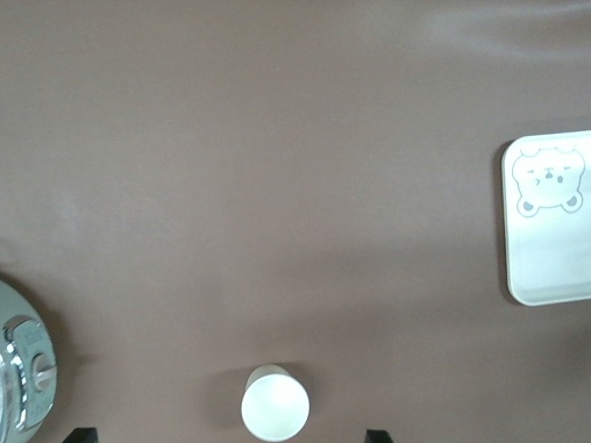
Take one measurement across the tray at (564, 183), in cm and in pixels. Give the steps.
Physical span ≈ 22.2 cm
Opposite edges: (564, 134), (572, 300)
Span in pixels = sqrt((572 - 564)^2 + (300 - 134)^2) = 166 px
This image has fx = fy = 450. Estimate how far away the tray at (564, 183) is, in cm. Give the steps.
Distance from the camera = focal length * physical span / span in pixels = 450 * 22.2 / 166 = 60.2 cm
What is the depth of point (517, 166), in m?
0.59
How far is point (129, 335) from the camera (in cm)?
57.2
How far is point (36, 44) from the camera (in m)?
0.53
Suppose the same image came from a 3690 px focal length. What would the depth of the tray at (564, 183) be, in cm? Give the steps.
Distance from the camera = focal length * physical span / span in pixels = 3690 * 22.2 / 166 = 493.5 cm
